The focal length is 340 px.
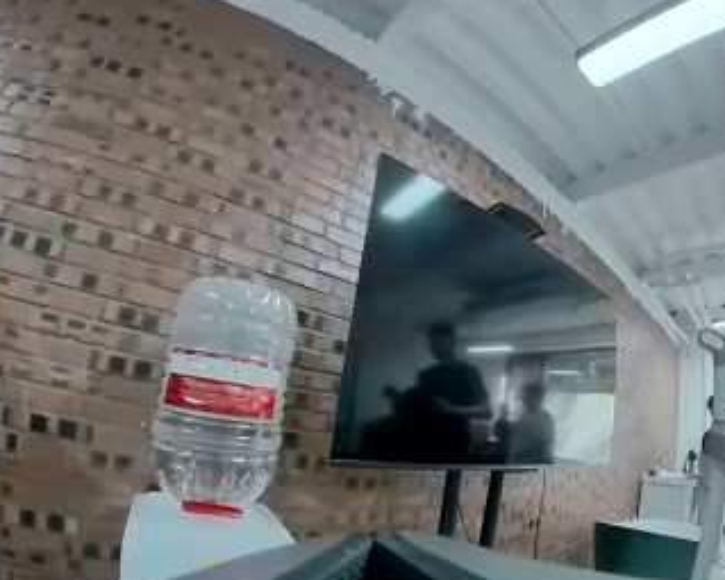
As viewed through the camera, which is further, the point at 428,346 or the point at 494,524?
the point at 494,524

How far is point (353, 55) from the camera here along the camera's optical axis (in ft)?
4.77

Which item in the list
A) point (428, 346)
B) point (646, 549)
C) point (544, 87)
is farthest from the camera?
point (544, 87)

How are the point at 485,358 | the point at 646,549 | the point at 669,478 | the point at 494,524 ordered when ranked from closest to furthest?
the point at 485,358 < the point at 494,524 < the point at 646,549 < the point at 669,478

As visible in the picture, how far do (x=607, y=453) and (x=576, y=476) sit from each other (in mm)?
839

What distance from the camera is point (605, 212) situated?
2.65 metres

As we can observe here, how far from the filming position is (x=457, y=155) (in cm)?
166.9

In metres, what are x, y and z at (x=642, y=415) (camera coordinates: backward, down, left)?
(-2.629, 1.135, -2.762)

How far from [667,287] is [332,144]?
12.355ft

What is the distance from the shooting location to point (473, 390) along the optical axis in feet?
2.70

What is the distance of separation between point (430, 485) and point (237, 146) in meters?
1.39

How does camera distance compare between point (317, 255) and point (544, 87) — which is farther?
point (544, 87)

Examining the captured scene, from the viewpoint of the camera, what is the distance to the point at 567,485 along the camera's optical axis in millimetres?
1682

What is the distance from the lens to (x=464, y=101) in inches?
80.61

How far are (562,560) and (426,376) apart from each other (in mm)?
2041

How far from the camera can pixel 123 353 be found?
780 millimetres

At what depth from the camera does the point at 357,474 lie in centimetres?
102.5

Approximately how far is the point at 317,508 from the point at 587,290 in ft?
4.30

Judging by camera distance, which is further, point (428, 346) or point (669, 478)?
point (669, 478)

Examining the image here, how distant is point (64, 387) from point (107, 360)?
0.13 meters

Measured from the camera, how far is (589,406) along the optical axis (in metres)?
1.11

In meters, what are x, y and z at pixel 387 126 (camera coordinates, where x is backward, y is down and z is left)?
(-1.452, -0.710, -0.102)

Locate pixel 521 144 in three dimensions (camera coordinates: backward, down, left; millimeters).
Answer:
(-2262, -1059, -1098)
